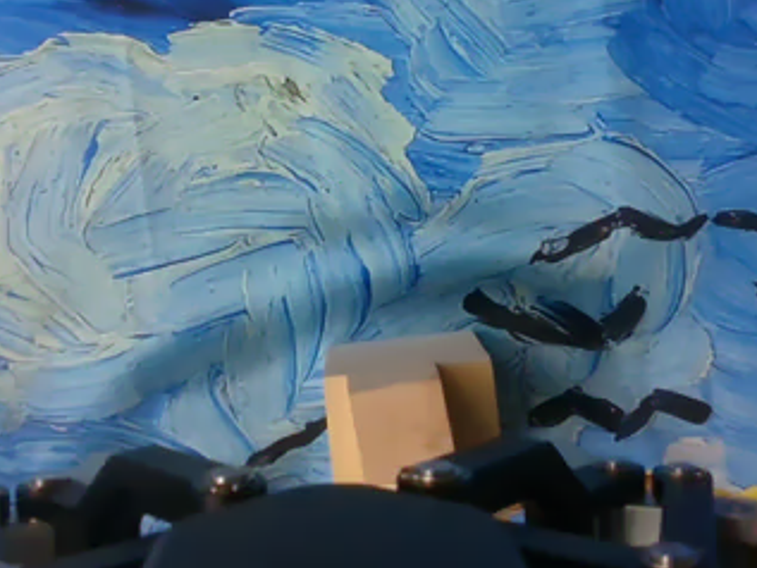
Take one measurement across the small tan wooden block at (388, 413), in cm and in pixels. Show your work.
Actual size ≈ 5.8 cm
Endpoints: (327, 420), (495, 402)
Size in the image = √((495 - 327)² + (420 - 402)²) = 169 px
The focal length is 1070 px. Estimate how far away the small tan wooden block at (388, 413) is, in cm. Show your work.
Depth = focal length × actual size / size in the image = 1070 × 5.8 / 169 = 36.7 cm
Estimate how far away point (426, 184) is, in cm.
42.4
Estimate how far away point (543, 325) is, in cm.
42.5
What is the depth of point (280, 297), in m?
0.421
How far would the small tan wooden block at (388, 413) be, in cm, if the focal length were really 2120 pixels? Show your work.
Depth = focal length × actual size / size in the image = 2120 × 5.8 / 169 = 72.8 cm
